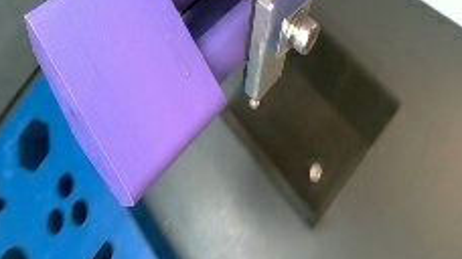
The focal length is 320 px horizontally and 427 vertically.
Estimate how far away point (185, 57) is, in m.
0.11
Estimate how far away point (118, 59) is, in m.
0.10
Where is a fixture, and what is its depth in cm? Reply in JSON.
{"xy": [327, 130], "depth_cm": 29.2}
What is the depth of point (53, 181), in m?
0.31
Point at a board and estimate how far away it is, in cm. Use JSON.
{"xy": [41, 251], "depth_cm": 29.7}
